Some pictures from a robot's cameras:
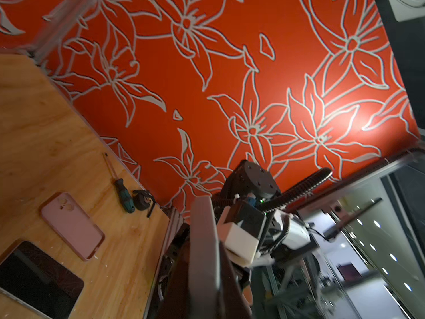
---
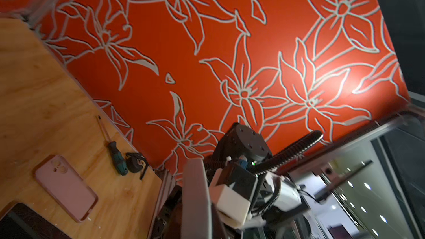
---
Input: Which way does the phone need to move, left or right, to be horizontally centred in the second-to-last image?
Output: Right.
